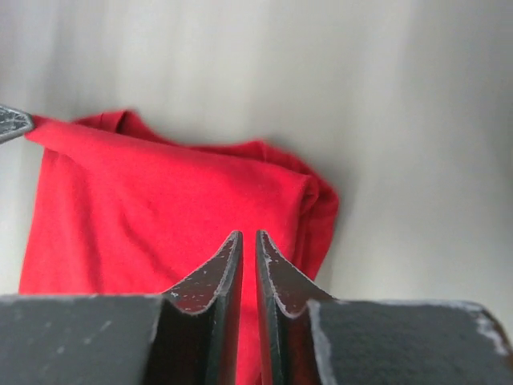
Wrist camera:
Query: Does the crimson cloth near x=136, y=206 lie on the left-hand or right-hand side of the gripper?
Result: left
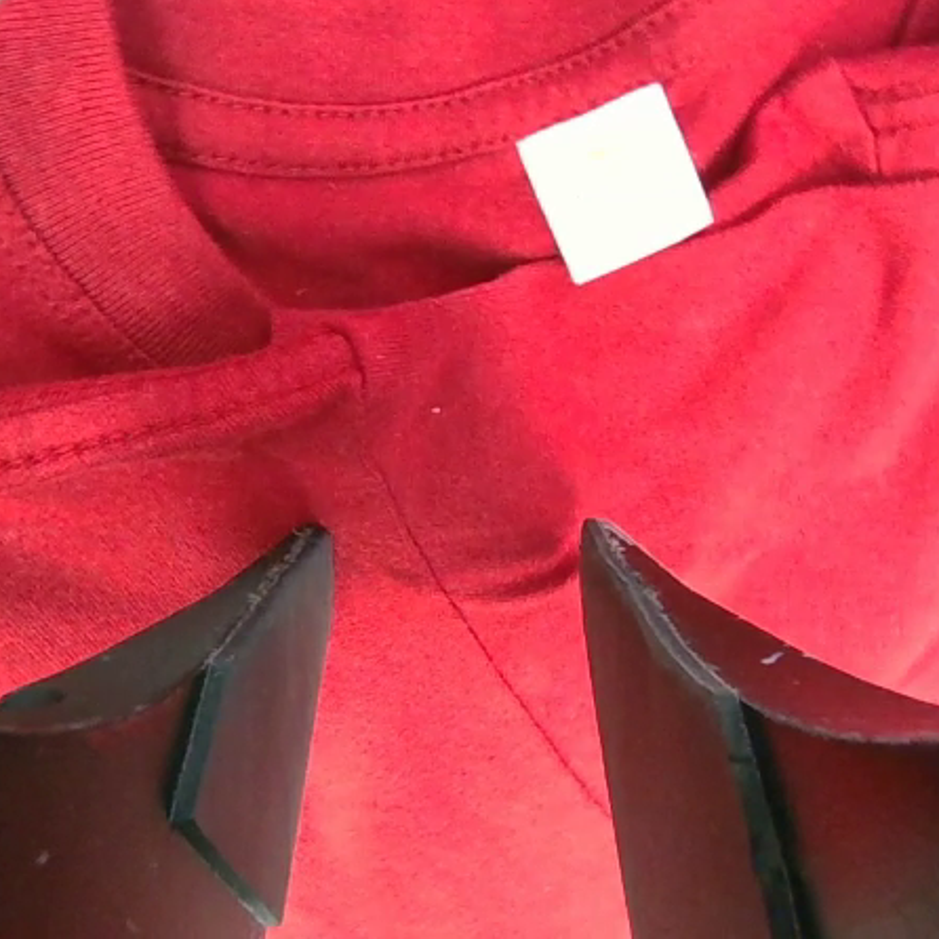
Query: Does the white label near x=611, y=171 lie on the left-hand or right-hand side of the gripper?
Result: right
